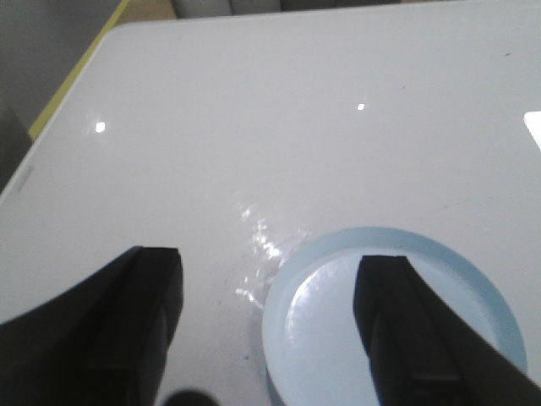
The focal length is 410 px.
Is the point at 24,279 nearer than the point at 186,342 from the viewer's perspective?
No

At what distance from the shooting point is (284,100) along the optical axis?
54.7 centimetres

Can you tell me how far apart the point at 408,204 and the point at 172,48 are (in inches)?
18.14

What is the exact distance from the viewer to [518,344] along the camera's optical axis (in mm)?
304

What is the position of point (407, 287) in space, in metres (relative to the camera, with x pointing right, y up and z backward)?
(0.032, -0.024, -0.096)

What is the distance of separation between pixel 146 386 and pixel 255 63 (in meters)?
0.577

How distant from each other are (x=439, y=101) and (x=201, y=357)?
1.307 ft

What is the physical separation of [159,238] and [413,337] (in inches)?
14.10

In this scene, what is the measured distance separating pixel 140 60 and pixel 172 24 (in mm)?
122

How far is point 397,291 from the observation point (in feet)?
0.311

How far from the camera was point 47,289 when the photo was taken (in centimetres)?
38.3

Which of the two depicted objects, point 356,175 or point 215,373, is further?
point 356,175

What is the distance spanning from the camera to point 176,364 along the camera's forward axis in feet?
1.066

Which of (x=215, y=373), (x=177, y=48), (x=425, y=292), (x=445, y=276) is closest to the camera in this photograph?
(x=425, y=292)

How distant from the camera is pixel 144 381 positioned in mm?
80

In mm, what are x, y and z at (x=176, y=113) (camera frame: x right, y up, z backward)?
(-126, 93, -550)

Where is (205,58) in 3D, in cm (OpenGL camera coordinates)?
(-10.1, 19.3, -64.0)

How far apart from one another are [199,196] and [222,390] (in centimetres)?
19.8

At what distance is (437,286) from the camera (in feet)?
1.151

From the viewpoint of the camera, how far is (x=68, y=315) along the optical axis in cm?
7.8

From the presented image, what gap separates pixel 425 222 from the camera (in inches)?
15.50

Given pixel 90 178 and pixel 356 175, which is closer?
pixel 356 175

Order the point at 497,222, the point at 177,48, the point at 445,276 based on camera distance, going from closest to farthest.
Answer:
1. the point at 445,276
2. the point at 497,222
3. the point at 177,48
